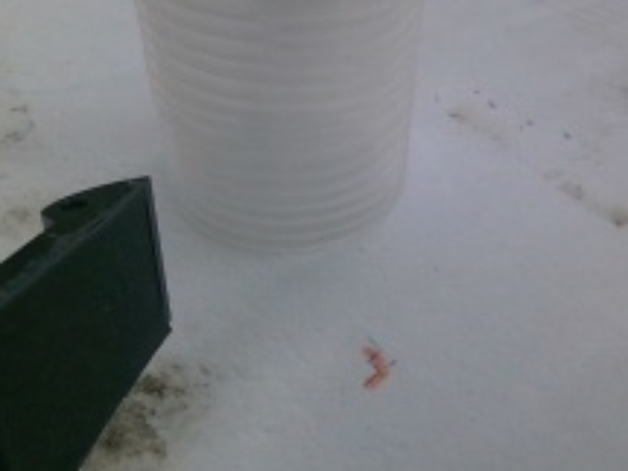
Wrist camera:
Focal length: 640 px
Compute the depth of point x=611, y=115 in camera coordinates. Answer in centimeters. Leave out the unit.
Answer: 22.6
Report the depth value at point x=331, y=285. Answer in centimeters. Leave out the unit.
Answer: 16.6
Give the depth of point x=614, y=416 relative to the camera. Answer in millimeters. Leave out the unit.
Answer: 137
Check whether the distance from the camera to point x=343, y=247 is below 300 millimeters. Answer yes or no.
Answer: Yes.
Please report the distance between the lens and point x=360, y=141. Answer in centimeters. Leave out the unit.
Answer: 16.0
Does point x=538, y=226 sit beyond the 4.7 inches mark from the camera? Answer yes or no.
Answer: Yes.
